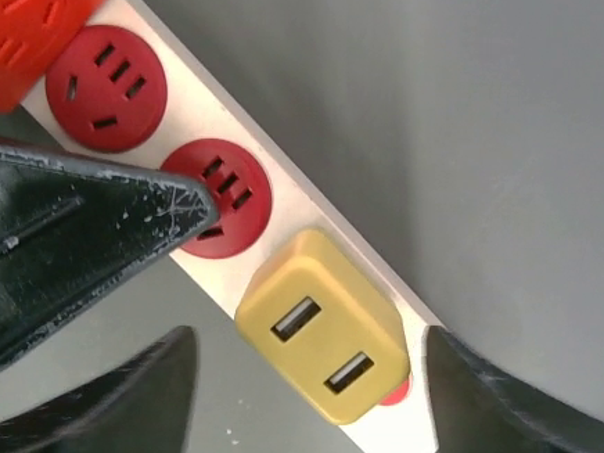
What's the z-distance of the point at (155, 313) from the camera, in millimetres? 214 millimetres
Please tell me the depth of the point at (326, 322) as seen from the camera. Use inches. 5.6 inches
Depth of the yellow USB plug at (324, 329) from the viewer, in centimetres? 14.4 centimetres
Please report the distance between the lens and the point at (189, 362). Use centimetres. 13.8 centimetres
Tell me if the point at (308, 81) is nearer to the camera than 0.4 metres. yes
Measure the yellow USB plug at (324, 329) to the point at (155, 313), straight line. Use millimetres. 95 millimetres
